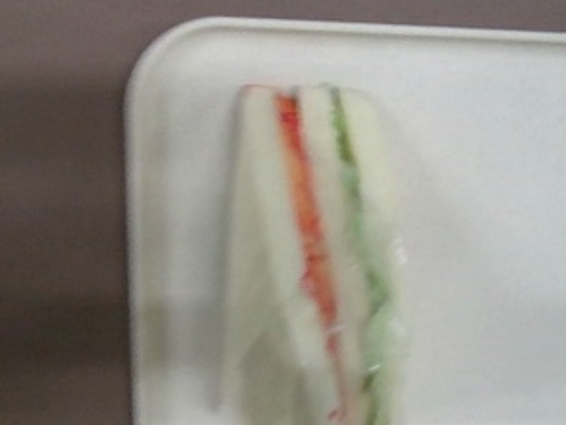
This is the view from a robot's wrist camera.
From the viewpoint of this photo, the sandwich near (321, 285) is 24.5 centimeters away.
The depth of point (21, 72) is 27.7 centimeters.
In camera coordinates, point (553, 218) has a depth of 29.9 centimeters.
